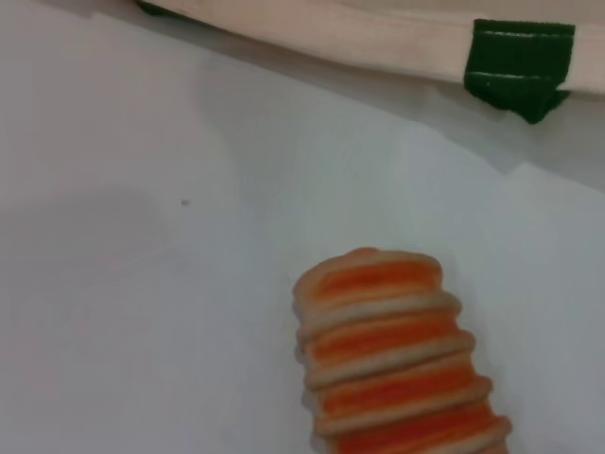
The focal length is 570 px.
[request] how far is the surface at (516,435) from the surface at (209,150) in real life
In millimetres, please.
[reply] 174 millimeters
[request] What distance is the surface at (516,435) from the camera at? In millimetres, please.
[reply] 233 millimeters
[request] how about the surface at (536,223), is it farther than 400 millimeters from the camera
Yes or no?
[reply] no
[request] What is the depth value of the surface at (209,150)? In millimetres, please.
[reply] 251 millimeters
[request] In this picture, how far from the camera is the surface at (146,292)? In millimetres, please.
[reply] 235 millimeters
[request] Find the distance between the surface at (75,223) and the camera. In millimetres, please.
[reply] 240 millimeters
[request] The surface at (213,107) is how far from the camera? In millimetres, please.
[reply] 255 millimeters
